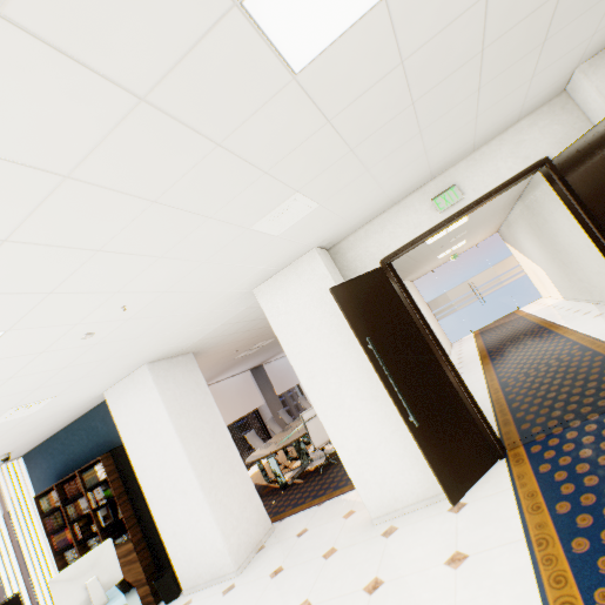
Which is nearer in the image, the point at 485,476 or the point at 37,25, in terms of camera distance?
the point at 37,25

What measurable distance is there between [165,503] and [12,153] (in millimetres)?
5281

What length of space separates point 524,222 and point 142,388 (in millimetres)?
10088

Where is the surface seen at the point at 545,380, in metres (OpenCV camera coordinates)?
(3.61, 1.14, 5.56)

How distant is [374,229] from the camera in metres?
4.51

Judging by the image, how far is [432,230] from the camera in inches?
166

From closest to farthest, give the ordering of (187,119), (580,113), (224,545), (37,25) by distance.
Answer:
(37,25) < (187,119) < (580,113) < (224,545)

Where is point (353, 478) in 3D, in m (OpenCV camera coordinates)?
(0.57, 1.97, 4.32)

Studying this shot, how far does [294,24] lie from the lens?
57.6 inches

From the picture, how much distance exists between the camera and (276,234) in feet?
11.2

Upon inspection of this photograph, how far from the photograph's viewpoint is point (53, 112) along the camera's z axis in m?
1.33

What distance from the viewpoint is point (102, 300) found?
2912 millimetres

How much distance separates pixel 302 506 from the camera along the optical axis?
6.13m

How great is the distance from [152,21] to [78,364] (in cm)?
373

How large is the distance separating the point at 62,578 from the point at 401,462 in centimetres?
355

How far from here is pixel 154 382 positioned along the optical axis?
5.43 meters

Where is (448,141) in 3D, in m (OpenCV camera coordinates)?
(1.36, -1.51, 3.42)

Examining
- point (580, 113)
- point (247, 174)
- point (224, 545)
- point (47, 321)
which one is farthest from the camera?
point (224, 545)

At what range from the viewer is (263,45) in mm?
1486

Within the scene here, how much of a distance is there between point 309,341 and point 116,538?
4.36 metres

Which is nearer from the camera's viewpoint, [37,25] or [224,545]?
[37,25]

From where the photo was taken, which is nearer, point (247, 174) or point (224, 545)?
point (247, 174)

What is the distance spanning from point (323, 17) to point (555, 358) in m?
6.66
